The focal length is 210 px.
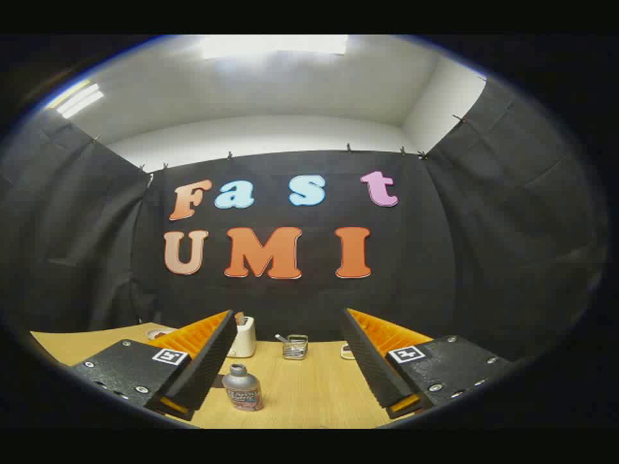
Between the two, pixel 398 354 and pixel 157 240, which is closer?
pixel 398 354

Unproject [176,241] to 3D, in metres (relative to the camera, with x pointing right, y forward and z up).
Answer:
(-0.650, 0.895, -0.051)

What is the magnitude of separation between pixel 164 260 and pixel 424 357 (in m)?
1.142

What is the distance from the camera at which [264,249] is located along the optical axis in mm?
891

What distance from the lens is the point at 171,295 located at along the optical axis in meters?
0.825

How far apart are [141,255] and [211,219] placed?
45.4 centimetres

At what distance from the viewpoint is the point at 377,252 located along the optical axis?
903 mm

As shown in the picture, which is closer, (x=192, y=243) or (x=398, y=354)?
(x=398, y=354)

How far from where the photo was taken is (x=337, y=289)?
0.857 m

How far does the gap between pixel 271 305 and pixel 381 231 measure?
24.19 inches

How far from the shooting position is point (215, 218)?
0.930 m

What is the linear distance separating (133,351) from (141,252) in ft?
3.640

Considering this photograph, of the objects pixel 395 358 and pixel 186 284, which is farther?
pixel 186 284

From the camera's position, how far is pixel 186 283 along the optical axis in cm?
84.5

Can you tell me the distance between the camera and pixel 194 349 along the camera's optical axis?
78 mm

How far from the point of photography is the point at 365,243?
0.914 m

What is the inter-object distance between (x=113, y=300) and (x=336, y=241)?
1147 millimetres

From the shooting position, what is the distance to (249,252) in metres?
0.885

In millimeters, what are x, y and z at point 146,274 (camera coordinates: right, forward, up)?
(-819, 819, -241)

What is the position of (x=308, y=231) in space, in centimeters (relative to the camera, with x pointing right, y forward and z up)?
(-0.4, 92.0, 0.5)

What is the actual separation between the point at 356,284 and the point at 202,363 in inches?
33.71
